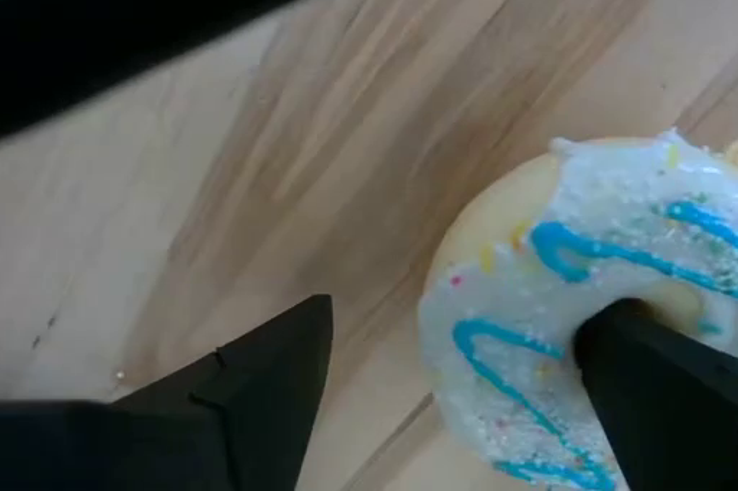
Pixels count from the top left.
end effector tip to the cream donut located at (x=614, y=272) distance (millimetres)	38
